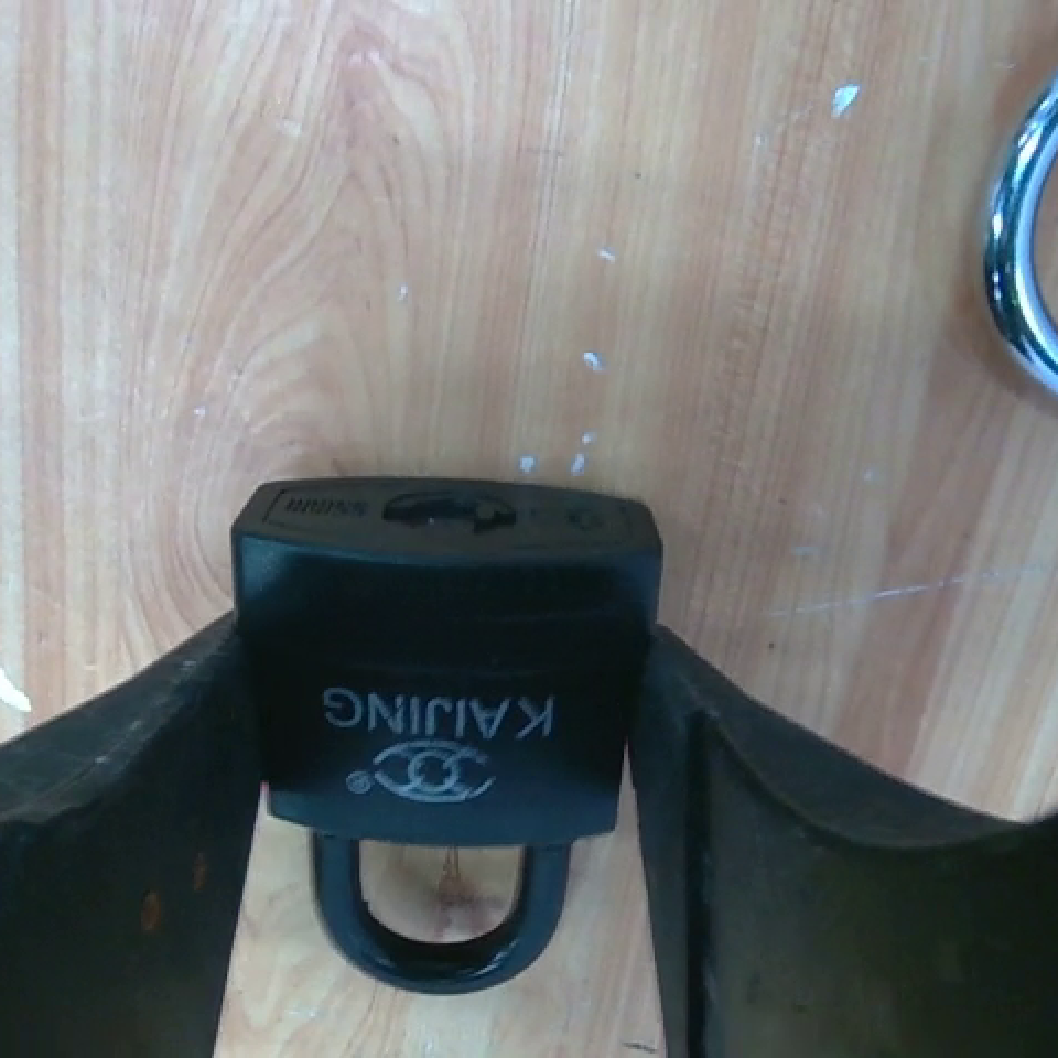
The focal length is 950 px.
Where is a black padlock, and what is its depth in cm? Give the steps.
Position in the image: (446, 600)
Opposite edges: (263, 736), (624, 736)
Apparent size = 624 - 263 = 361 px
Real size ≈ 5.0 cm
Depth = focal length * real size / apparent size = 950 * 5.0 / 361 = 13.2 cm
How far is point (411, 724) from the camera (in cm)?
12.9
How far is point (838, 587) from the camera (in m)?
0.148
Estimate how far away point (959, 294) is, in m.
0.133
